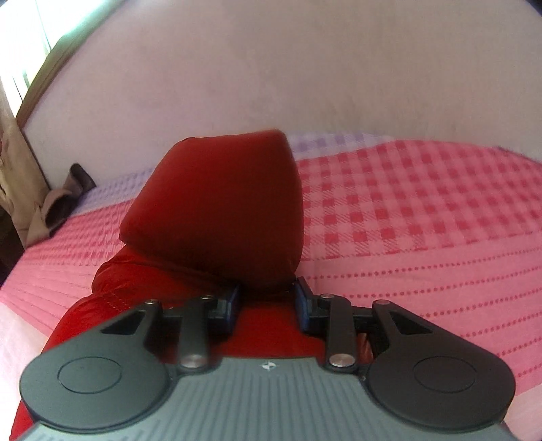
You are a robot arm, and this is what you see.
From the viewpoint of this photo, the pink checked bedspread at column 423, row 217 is 0.237 meters away.
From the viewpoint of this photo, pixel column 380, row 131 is 0.309 meters away.
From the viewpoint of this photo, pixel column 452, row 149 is 0.277 meters away.
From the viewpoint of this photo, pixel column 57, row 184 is 0.655 meters away.
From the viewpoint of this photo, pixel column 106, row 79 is 0.342 meters away.
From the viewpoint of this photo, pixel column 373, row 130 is 0.312 meters away.
